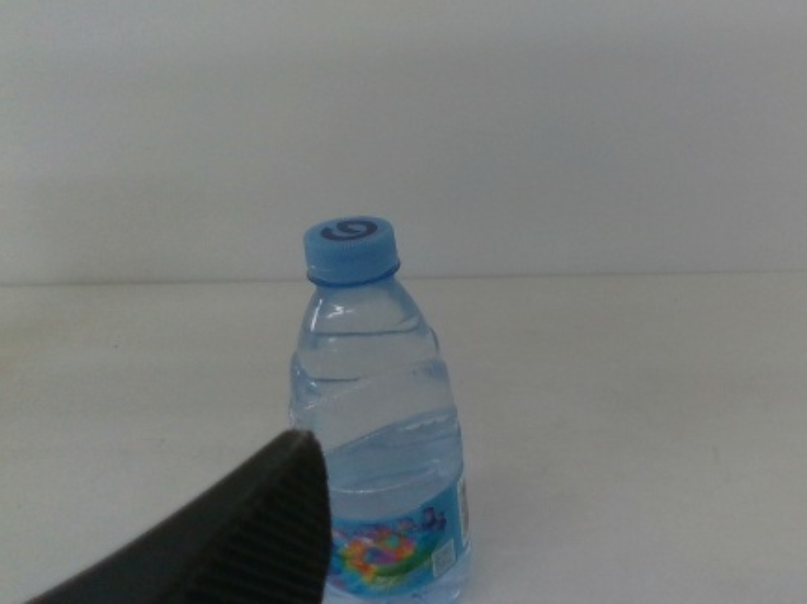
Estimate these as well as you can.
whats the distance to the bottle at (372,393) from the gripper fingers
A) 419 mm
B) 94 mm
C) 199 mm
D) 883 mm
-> C
